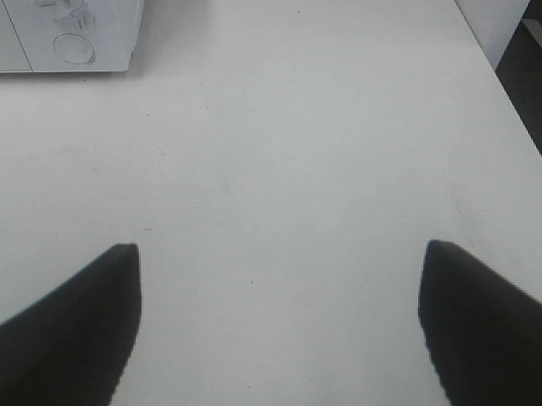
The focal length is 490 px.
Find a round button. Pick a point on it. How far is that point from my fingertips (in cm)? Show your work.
Where the fingertips would meet: pixel (282, 278), depth ≈ 12.0 cm
Round button: pixel (73, 49), depth ≈ 47.6 cm
Ahead = object depth - fingertip depth = 47.6 - 12.0 = 35.6 cm
Right of the fingertips ≈ -19.8 cm
Down from the fingertips ≈ -12.7 cm
Total distance = sqrt(ahead^2 + right^2 + down^2) = sqrt(35.6^2 + (-19.8)^2 + (-12.7)^2) = 42.7 cm
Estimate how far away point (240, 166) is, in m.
0.455
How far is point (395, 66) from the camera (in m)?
0.559
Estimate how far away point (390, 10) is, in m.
0.630
